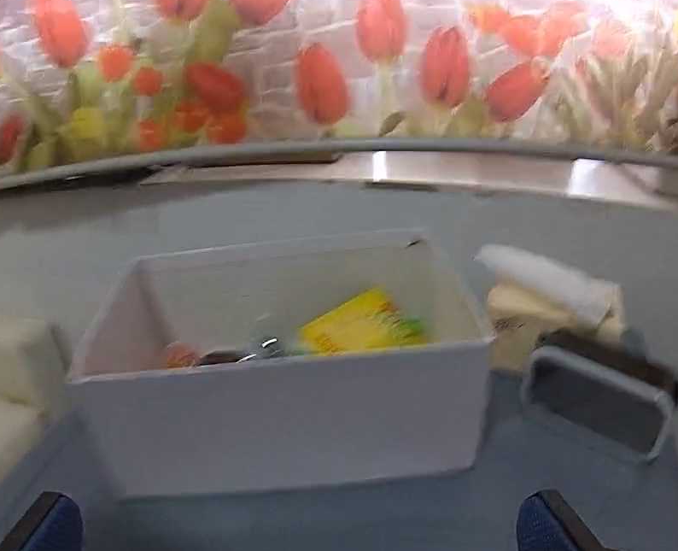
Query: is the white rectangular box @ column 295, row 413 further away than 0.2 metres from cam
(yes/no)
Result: Yes.
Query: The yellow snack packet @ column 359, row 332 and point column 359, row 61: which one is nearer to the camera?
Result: The yellow snack packet @ column 359, row 332.
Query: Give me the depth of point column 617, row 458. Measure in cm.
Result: Around 37.4 centimetres.
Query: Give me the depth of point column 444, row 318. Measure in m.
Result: Around 0.451 metres.
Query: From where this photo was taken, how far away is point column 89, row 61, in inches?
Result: Around 24.1 inches.
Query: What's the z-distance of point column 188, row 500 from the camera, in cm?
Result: Around 36.2 centimetres.
